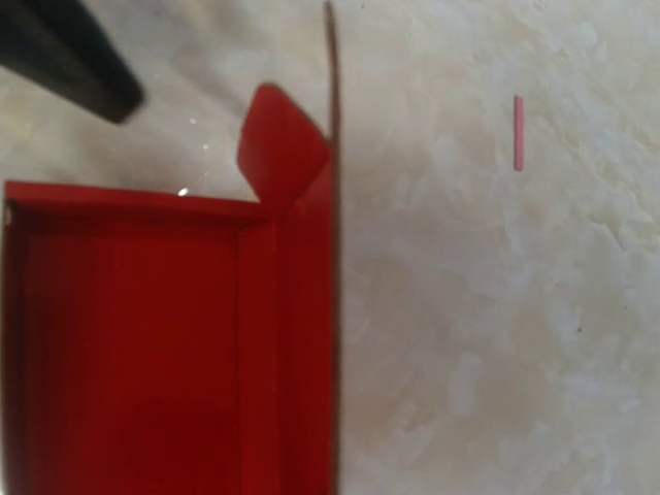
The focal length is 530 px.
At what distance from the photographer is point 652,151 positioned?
24.9cm

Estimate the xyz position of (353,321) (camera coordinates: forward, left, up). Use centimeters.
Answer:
(19.4, -1.0, -2.7)

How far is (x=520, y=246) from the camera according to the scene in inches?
8.59

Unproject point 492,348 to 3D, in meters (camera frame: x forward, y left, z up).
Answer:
(0.210, -0.069, -0.041)

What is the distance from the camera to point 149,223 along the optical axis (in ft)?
0.543

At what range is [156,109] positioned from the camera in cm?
18.2

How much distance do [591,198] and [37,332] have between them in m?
0.236

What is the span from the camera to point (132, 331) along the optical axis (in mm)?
162

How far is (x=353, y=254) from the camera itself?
0.197 m

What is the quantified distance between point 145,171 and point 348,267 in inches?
3.20

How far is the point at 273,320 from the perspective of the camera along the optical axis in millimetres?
157

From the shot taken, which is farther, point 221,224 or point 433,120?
point 433,120

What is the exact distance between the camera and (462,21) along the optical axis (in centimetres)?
22.3

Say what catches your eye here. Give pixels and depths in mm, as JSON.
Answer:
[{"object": "box", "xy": [135, 330], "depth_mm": 162}, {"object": "strip", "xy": [518, 133], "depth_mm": 224}]

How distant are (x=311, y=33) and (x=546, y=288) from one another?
0.480ft

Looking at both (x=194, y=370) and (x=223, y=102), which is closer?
(x=194, y=370)

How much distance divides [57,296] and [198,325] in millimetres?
46
